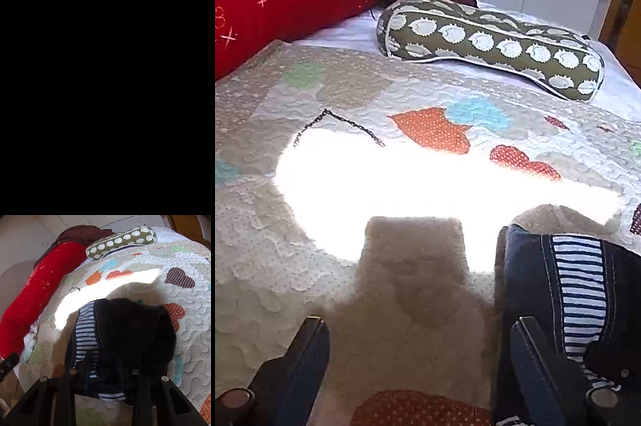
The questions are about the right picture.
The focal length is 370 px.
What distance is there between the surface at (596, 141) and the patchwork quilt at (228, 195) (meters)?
0.495 meters.
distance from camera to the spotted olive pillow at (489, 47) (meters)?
0.585 meters.
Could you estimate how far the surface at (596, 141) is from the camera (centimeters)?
52.0 centimeters.
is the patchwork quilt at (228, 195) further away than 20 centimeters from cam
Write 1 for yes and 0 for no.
1
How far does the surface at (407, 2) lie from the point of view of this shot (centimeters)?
59.4 centimeters.
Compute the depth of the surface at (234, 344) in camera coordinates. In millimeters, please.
210 millimeters.
